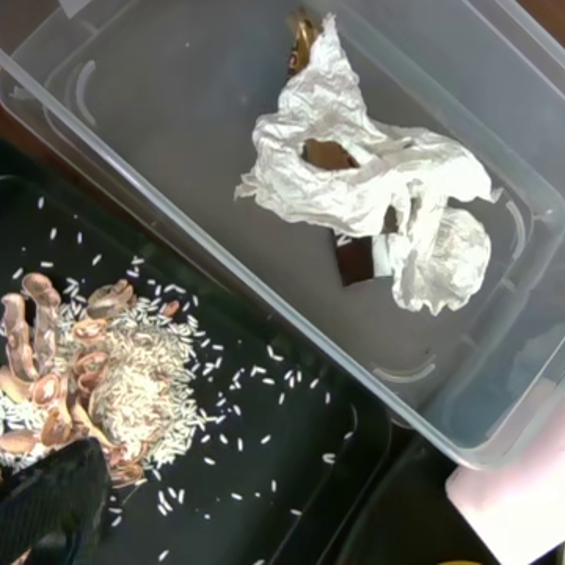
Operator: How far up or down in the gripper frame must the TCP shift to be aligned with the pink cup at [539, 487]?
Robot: 14.1cm down.
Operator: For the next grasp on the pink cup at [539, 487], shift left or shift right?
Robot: Right.
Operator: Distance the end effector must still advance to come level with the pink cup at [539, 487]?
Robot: 12.2cm.
